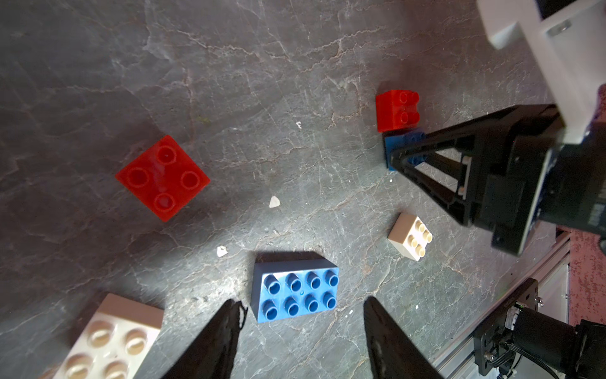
[request] Compute the distance along the gripper's forward axis from the finger tips to the long blue studded plastic brick near (293, 286). Measure in millimeters. Just the number.
[reply] 44
[request] Give the lateral move that would center the gripper on the long blue studded plastic brick near (293, 286). Measure in millimeters. Just the number. Count right as positive.
[reply] -5
